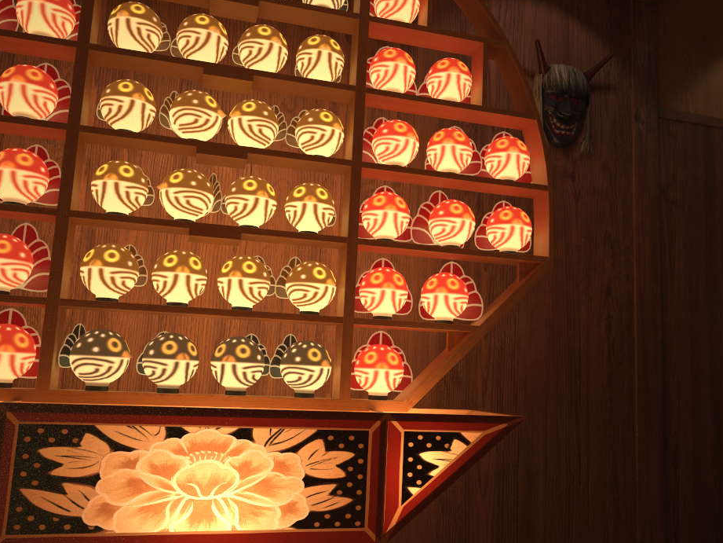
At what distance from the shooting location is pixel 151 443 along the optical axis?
1613mm

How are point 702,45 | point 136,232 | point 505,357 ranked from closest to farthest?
1. point 136,232
2. point 505,357
3. point 702,45

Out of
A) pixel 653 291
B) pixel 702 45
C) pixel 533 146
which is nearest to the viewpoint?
pixel 533 146

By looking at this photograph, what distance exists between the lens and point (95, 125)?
2421 mm

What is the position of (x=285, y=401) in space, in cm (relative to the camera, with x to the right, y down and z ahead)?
(-20, 34, 182)

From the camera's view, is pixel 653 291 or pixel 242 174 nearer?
pixel 242 174

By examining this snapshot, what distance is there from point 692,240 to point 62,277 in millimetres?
2459

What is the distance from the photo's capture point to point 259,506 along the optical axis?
1.65 m

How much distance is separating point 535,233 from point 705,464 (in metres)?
1.41

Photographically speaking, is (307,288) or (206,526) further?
(307,288)

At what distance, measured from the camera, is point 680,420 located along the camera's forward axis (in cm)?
278

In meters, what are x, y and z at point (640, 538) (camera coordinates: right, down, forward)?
(1.09, 1.05, 2.65)

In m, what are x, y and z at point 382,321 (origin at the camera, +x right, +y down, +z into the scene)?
(0.06, 0.14, 1.91)

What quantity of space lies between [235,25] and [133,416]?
5.15 ft

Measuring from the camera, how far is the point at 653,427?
273 cm

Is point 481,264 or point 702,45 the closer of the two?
point 481,264

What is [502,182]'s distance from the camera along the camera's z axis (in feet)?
6.72

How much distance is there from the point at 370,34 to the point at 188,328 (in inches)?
44.6

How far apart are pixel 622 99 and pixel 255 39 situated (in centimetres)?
173

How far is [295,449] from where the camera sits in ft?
5.52

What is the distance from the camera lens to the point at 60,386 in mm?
2283

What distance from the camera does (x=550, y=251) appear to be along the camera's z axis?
205cm

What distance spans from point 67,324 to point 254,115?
0.98m
